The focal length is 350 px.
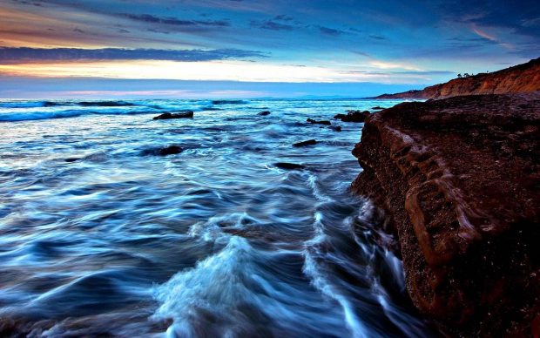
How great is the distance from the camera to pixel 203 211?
17.1ft

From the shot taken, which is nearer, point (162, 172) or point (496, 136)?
point (496, 136)

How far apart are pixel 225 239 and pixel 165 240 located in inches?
29.3

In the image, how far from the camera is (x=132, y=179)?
24.0 feet

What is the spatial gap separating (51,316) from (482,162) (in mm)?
3562

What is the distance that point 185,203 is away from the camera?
5582 mm

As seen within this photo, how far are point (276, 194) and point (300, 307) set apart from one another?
3.22 m

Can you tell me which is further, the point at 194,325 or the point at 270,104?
the point at 270,104

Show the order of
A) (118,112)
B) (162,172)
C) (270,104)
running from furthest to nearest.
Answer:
(270,104) → (118,112) → (162,172)

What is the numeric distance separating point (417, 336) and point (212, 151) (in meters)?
9.41

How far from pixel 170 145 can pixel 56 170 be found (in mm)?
3915

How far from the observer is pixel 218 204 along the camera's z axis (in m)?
5.54

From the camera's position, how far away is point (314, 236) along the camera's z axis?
4191 millimetres

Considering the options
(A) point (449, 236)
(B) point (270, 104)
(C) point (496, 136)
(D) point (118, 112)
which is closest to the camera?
(A) point (449, 236)

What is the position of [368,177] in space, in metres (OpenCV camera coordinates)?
(1.51, 0.13, 5.32)

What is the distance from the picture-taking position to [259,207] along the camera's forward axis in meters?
5.41

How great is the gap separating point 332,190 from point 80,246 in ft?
13.0

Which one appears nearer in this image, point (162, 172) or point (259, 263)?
point (259, 263)

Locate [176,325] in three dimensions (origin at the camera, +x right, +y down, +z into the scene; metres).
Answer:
(-0.69, 1.15, 2.57)

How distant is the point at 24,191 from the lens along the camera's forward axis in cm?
617

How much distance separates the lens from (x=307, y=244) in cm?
399

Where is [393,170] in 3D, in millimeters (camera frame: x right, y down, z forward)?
(1403, 15, 3979)

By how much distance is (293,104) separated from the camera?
66.4m
